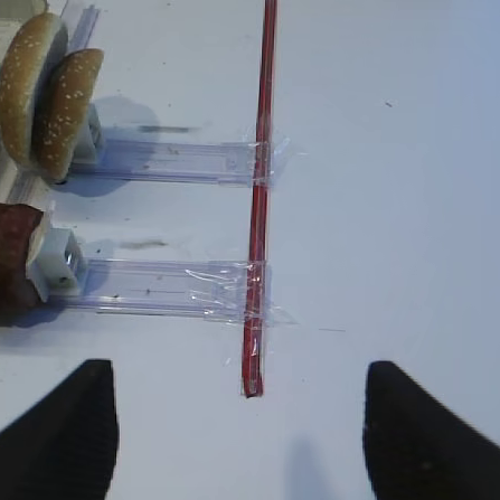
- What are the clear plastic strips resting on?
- The white surface
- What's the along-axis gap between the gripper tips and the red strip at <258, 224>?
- That'd be 24.8 cm.
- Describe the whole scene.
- A white surface is seen from above, with two dark gripper fingers at the bottom edge. On the left are sesame-topped bun pieces and a brown item attached to white blocks, next to clear plastic strips. A long red strip runs down the middle, and clear tape holds the ends of the plastic strips near it.
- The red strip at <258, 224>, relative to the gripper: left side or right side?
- Right, judging by the image.
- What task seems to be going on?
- A gripper seems to be getting ready to handle the burger-like pieces on the left.
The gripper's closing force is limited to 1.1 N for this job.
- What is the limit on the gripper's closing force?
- 1.1 N
